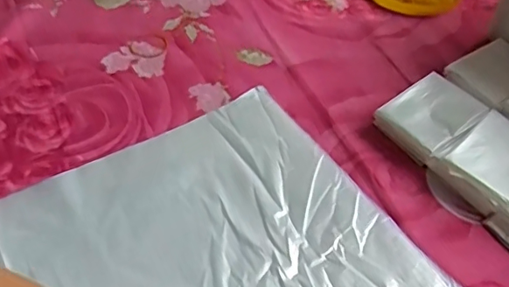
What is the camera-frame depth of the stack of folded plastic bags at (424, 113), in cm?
48.5
